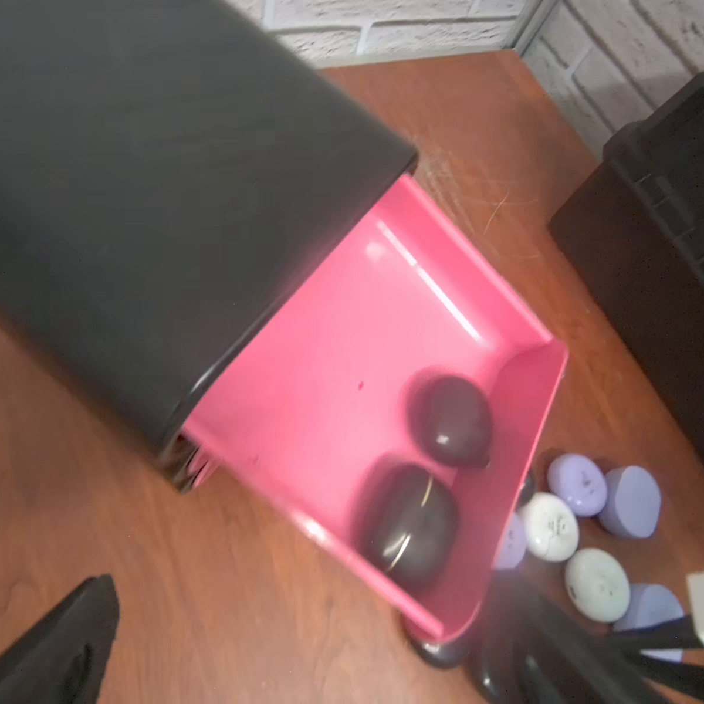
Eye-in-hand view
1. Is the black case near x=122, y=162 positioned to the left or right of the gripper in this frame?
Left.
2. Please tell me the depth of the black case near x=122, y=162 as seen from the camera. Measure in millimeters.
Roughly 156 mm.
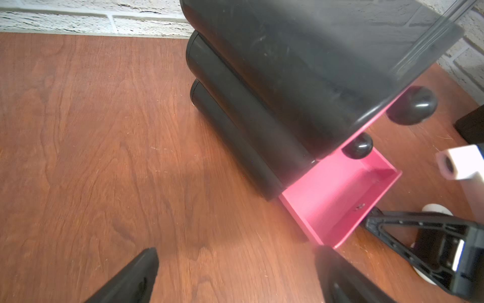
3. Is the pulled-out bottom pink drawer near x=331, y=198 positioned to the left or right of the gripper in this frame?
Right.
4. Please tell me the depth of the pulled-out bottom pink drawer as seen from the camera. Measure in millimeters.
Roughly 263 mm.
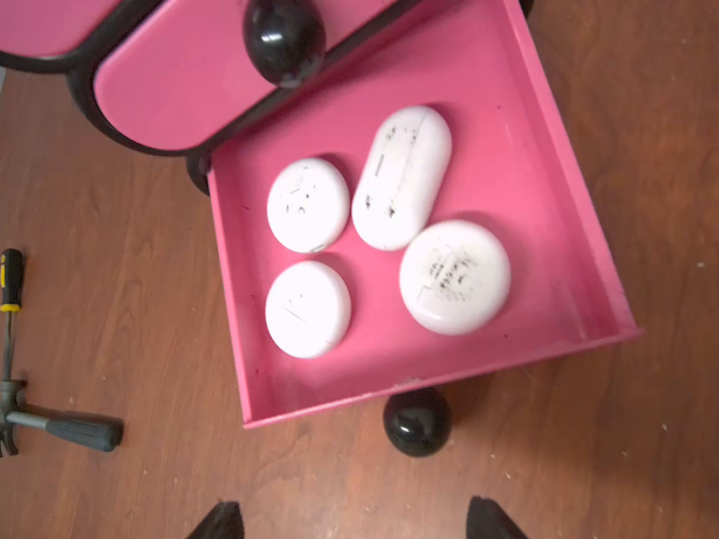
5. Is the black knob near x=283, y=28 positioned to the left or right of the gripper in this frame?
Left.
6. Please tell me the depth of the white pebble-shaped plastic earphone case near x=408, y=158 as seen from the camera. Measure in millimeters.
Roughly 172 mm.
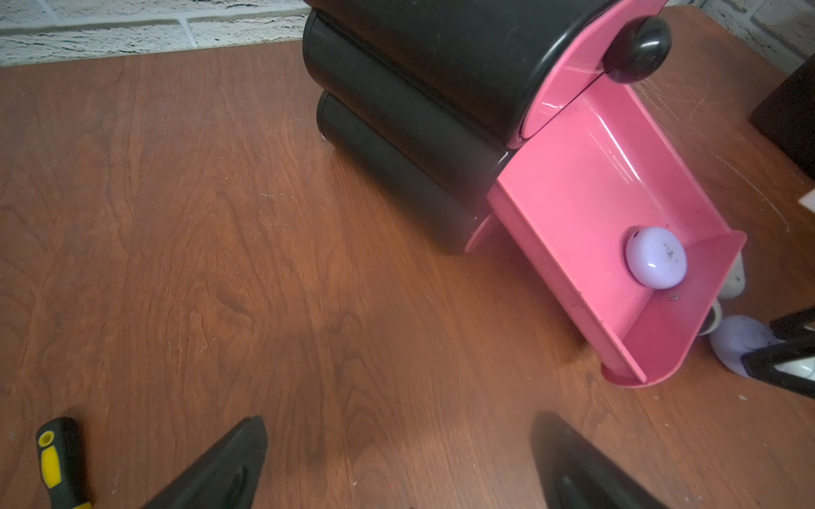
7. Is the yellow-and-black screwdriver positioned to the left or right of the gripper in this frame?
Left.
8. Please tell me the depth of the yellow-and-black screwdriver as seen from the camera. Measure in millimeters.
Roughly 172 mm.
